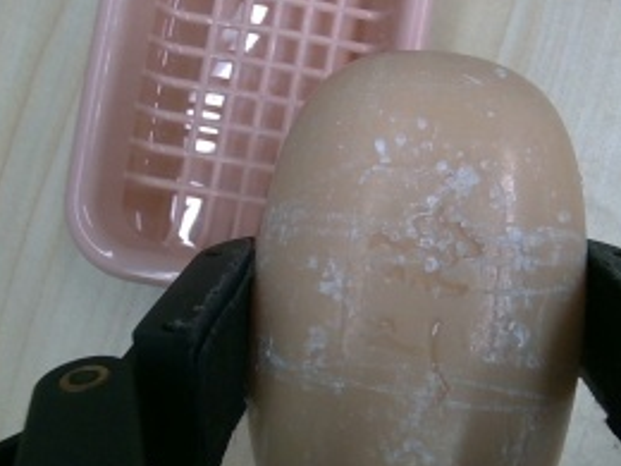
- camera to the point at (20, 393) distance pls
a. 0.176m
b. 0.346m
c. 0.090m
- a. 0.176m
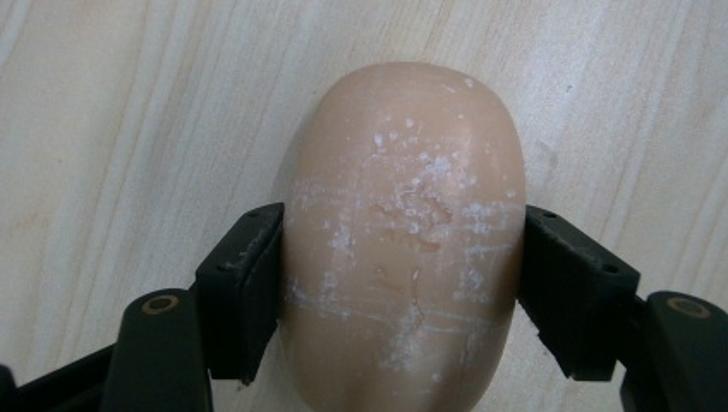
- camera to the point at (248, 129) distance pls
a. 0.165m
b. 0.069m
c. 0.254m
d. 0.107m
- d. 0.107m
